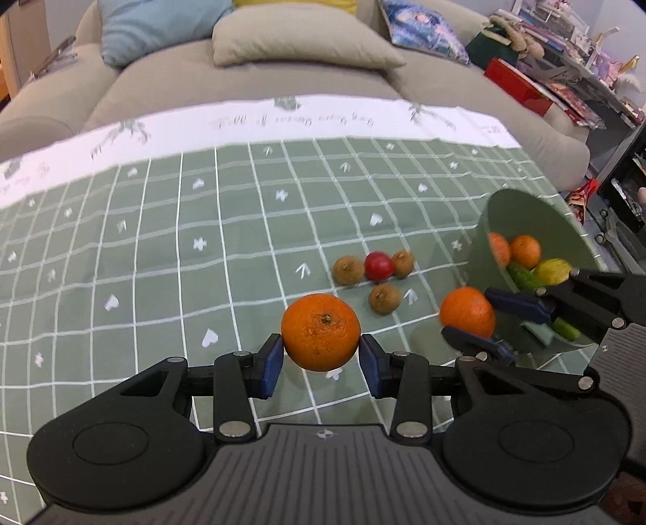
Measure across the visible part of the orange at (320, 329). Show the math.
Real size ≈ 4.0 cm
Opposite edges: (309, 295), (333, 369)
Size in the image = sqrt((333 - 309)^2 + (369 - 295)^2) = 78 px
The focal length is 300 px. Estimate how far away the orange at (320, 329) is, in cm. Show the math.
Distance = focal length * real size / size in the image = 300 * 4.0 / 78 = 15.4 cm
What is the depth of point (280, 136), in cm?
40.5
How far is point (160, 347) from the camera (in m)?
0.221
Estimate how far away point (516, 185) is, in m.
0.443
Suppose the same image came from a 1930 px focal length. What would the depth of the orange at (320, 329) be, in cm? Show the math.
Distance = focal length * real size / size in the image = 1930 * 4.0 / 78 = 99.0 cm
